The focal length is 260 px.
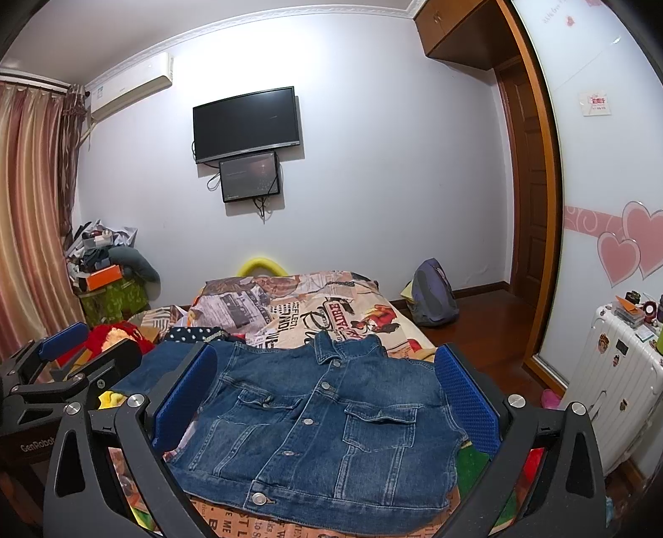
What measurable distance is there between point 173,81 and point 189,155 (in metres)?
0.694

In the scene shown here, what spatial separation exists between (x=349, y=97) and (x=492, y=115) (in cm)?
128.4

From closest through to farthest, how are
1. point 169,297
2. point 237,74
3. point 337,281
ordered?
point 337,281
point 237,74
point 169,297

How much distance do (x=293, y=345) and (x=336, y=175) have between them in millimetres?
1322

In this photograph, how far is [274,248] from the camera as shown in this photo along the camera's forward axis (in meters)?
1.763

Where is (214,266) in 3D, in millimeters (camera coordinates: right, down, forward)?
(-850, -25, 1746)

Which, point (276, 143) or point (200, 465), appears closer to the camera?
point (200, 465)

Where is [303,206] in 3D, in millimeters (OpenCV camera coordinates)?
(-187, -424, 1707)

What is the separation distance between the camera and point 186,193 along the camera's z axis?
5.187ft

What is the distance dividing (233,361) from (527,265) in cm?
221.5

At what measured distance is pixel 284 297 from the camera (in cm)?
101.8

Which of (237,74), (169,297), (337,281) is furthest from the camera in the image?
(169,297)

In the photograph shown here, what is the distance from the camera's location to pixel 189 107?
1.404m

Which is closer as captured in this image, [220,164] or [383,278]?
[220,164]

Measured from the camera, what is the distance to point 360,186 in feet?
5.602

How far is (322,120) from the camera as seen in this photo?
1.555 meters

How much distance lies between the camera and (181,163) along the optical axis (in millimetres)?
1517

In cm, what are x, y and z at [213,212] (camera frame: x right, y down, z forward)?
(-82.0, -40.1, 164.5)

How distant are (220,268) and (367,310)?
128.0 centimetres

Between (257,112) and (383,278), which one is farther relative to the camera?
(383,278)

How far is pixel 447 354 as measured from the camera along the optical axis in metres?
0.101

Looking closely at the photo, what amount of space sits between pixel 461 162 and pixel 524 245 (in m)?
0.866

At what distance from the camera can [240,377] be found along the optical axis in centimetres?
49.8
